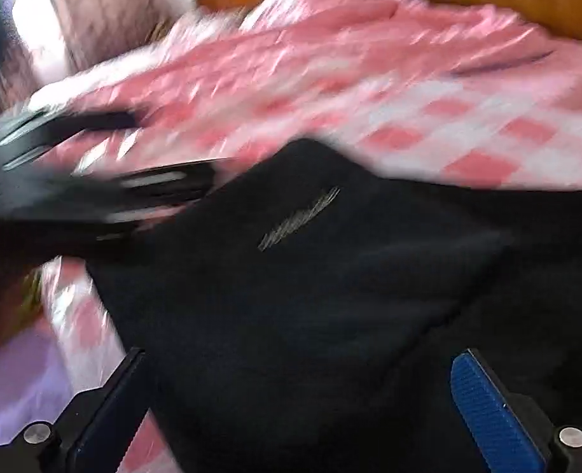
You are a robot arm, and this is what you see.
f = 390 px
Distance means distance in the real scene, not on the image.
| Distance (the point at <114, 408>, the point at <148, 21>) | 4.718m |
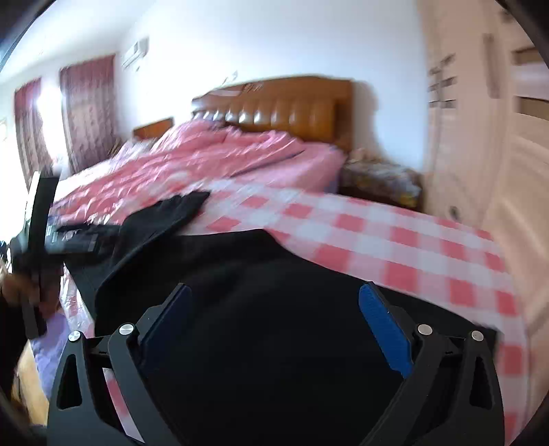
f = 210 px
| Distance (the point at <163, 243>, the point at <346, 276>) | 0.301m |
